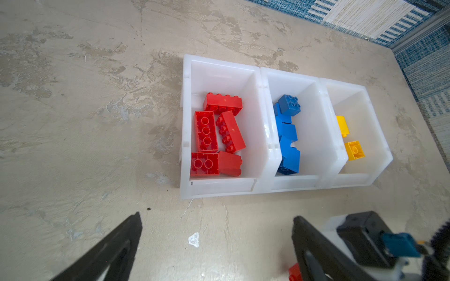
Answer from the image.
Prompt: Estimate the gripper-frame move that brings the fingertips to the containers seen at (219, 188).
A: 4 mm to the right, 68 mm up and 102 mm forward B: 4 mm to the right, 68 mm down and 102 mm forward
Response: B

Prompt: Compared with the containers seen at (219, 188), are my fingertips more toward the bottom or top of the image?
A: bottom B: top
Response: A

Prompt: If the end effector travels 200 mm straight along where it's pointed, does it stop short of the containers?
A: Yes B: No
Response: B

